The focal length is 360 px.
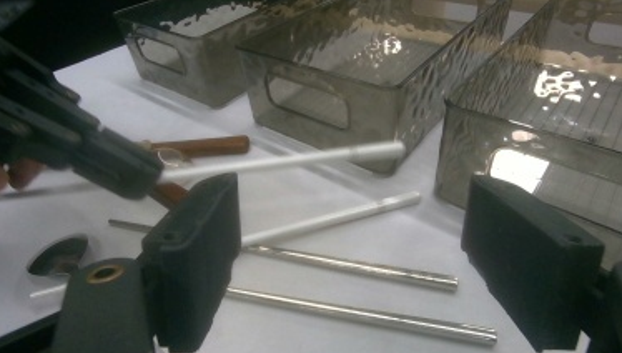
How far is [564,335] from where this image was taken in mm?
69

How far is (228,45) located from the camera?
355 millimetres

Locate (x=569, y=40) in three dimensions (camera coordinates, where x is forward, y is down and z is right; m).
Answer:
(0.360, -0.139, 0.265)

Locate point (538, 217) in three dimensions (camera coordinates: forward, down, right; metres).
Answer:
(0.074, 0.008, 0.047)

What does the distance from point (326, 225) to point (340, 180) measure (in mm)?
46

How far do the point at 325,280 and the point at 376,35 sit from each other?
362 millimetres

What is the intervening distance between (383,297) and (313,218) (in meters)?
0.073

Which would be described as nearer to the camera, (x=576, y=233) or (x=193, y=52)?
(x=576, y=233)

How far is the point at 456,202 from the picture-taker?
24.3 cm

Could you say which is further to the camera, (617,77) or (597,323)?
(617,77)

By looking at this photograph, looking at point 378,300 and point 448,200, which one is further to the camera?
point 448,200

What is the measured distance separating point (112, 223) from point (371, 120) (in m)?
0.202

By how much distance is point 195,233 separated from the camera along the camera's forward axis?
2.87 inches

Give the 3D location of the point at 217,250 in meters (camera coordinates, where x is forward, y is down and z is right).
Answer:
(0.084, 0.017, -0.022)

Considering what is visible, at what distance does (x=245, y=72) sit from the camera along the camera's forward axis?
310 millimetres

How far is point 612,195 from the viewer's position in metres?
0.238

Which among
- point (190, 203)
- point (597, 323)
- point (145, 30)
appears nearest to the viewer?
point (597, 323)

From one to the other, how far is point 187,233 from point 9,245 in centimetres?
27.0

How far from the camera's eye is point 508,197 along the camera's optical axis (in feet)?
0.270

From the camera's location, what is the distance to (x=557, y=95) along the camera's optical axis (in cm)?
34.2

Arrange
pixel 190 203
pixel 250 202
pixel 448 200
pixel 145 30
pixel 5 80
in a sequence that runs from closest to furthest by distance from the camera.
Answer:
pixel 190 203
pixel 5 80
pixel 448 200
pixel 250 202
pixel 145 30

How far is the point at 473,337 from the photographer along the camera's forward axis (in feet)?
0.598

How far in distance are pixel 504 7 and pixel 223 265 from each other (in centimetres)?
39.3
